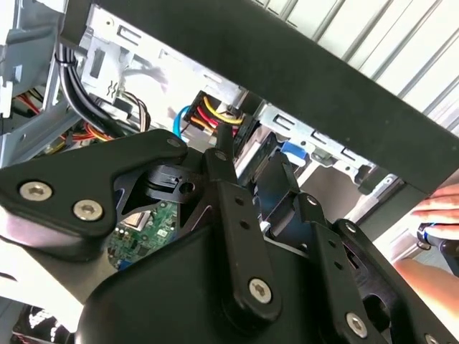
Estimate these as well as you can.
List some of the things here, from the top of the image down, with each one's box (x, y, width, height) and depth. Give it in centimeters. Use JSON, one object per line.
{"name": "black cable bundle", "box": [56, 44, 70, 94], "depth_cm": 19.7}
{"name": "green circuit board", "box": [107, 201, 70, 68], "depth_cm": 43.6}

